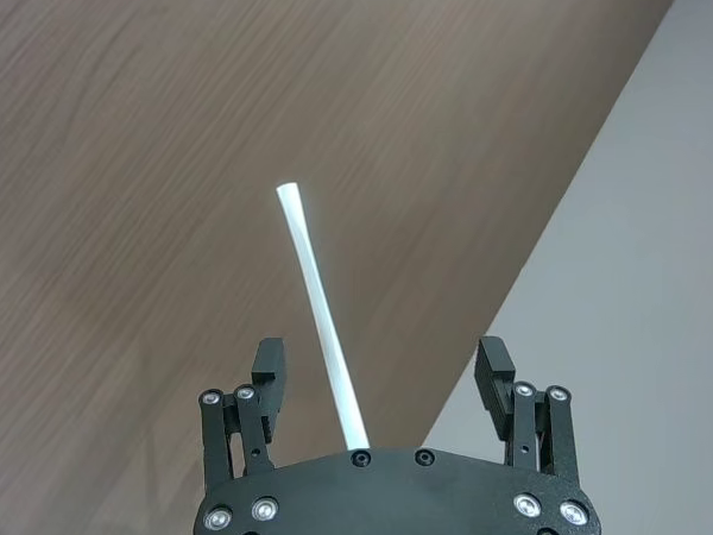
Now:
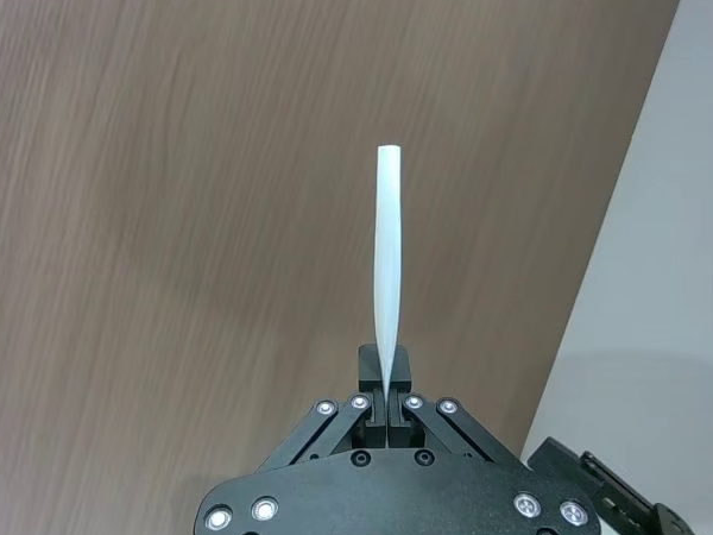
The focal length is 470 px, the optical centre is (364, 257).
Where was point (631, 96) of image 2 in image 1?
[534, 221]
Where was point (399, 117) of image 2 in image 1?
[336, 167]
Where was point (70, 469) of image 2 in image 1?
out of view
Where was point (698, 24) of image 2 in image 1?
[594, 178]
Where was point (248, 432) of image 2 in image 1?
[63, 472]
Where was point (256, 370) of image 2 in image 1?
[99, 395]
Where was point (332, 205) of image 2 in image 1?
[244, 232]
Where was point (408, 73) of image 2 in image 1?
[355, 129]
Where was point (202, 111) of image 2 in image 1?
[134, 85]
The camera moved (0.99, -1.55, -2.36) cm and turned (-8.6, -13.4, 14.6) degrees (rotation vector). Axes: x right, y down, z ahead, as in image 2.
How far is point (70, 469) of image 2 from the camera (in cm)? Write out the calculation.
In image 1: out of view, so can't triangulate
Depth by eye ~ 30.1 cm
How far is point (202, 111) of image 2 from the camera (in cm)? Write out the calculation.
In image 1: (134, 85)
Lens distortion: small
Without the rotation = (134, 85) rotated by (8.6, 13.4, -14.6) degrees = (207, 70)
Disparity in y = 70 - 111 = -41 px
Pixels from centre = 70 - 257 = -187 px
Depth = (focal length * move down - pixels from centre * move ahead) / disparity = (470 * (-1.55) - (-187) * (-2.36)) / (-41) = (-728.5 - 441.32) / (-41) = -1169.82 / (-41) = 28.5 cm
